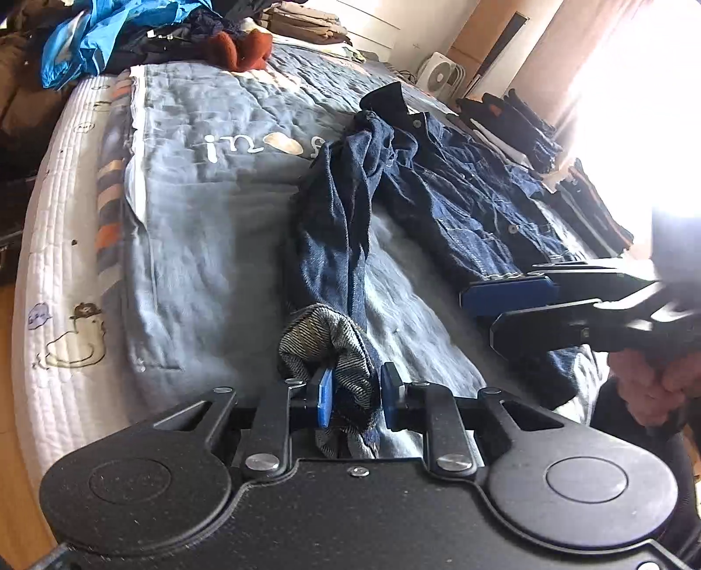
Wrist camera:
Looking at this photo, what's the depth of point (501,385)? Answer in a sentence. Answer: The distance from the camera to point (501,385) is 266mm.
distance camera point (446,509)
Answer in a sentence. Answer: Point (446,509) sits 48mm from the camera.
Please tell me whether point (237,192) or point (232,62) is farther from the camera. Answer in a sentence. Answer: Ranking point (237,192) and point (232,62) by depth, the farther comes out as point (232,62).
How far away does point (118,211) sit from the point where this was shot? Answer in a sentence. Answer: Point (118,211) has a depth from the camera of 209mm.
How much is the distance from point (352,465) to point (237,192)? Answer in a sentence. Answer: Point (352,465) and point (237,192) sit about 282mm from each other.
